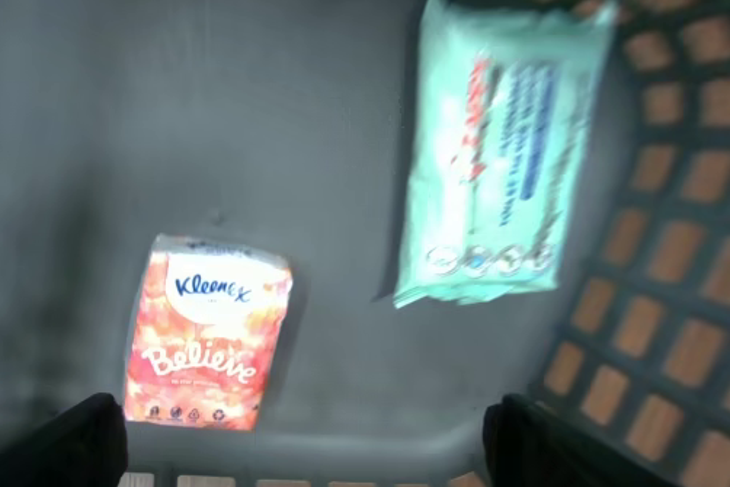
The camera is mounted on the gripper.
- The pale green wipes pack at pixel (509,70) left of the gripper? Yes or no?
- No
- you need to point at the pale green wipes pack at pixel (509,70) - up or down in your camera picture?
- Up
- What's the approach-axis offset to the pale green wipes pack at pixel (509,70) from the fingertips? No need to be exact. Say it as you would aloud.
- Twelve centimetres
